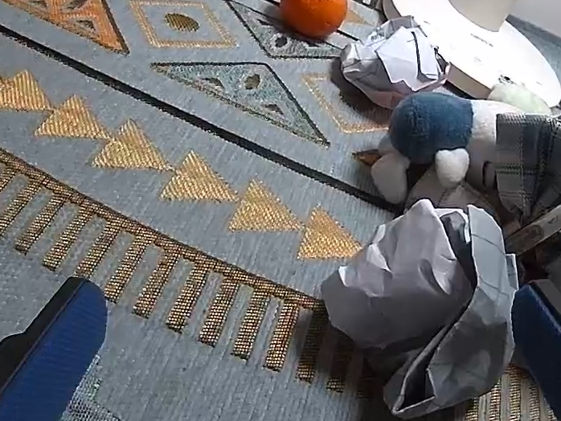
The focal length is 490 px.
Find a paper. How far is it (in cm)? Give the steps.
Location: (392, 63)
Endpoints: (356, 86), (430, 43)
Span in the image = sqrt((430 - 356)^2 + (86 - 43)^2) = 86 px
True span ≈ 4.4 cm
Depth = focal length * true span / span in the image = 490 * 4.4 / 86 = 25.1 cm
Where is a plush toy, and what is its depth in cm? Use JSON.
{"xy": [441, 131], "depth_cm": 19.0}
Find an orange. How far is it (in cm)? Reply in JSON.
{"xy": [312, 4], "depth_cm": 26.6}
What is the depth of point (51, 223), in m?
0.140
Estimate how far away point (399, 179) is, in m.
0.200
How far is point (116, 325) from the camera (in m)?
0.127
